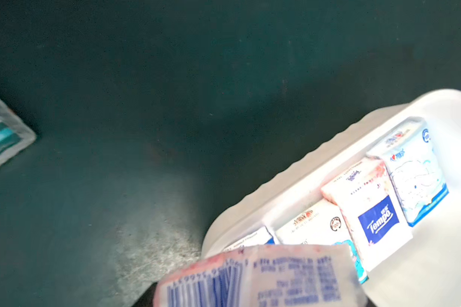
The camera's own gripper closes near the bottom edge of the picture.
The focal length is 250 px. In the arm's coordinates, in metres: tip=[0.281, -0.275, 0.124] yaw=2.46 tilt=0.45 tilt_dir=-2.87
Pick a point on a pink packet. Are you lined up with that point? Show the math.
Pink packet: pixel (257, 289)
Going straight down, the gripper lands at: (255, 299)
Error right in the image: about -0.006 m
Error up in the image: about 0.021 m
Image right, in the arm's axes = (cos(yaw), sin(yaw)) = (cos(2.46), sin(2.46)) = (-0.777, 0.630)
Image up, in the arm's axes = (-sin(yaw), cos(yaw)) = (-0.630, -0.777)
Move = error right * image right + error up * image up = -0.006 * (-0.777, 0.630) + 0.021 * (-0.630, -0.777) = (-0.009, -0.020) m
Goal = tip + move = (0.281, -0.275) + (-0.009, -0.020) = (0.272, -0.295) m
Distance to move = sqrt((-0.009)^2 + (-0.020)^2) = 0.022 m
Lined up (within 0.02 m)? 0.022 >= 0.02, so no
